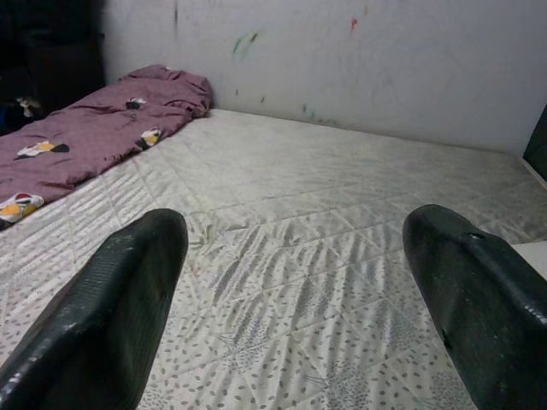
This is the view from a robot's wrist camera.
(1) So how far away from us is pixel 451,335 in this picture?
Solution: 78 mm.
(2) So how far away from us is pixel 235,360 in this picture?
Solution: 491 mm.
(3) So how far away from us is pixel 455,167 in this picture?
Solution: 1138 mm.
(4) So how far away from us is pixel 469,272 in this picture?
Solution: 70 mm.
